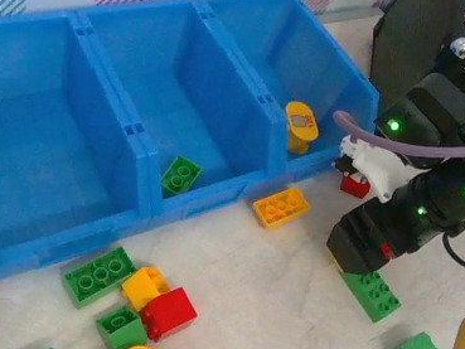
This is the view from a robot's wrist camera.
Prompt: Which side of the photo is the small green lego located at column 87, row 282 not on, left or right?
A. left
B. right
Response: B

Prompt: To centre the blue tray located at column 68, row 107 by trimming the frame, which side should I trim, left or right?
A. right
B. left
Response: A

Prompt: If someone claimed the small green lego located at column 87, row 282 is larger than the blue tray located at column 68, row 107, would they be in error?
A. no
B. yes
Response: B

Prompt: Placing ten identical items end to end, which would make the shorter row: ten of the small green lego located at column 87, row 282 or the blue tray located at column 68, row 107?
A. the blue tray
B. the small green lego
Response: B

